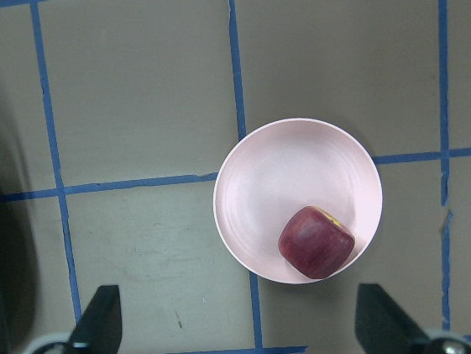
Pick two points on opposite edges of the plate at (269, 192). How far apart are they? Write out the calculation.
Actual size ≈ 19.4 cm
Edge pixels: (221, 238), (373, 162)
Size in pixels = √((373 − 221)² + (238 − 162)²) = 170 px
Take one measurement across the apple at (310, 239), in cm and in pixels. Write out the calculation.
Actual size ≈ 7.3 cm
Edge pixels: (288, 221), (341, 265)
Size in pixels = √((341 − 288)² + (265 − 221)²) = 69 px
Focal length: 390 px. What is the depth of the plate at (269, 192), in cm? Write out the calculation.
Depth = focal length × actual size / size in pixels = 390 × 19.4 / 170 = 44.5 cm
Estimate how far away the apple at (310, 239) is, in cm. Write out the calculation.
Depth = focal length × actual size / size in pixels = 390 × 7.3 / 69 = 41.3 cm
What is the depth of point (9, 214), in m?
0.51
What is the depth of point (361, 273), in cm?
49.4
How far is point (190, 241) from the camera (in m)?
0.50
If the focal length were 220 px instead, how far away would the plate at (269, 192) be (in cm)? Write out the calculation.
Depth = focal length × actual size / size in pixels = 220 × 19.4 / 170 = 25.1 cm
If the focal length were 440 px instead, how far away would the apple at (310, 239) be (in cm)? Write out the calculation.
Depth = focal length × actual size / size in pixels = 440 × 7.3 / 69 = 46.6 cm
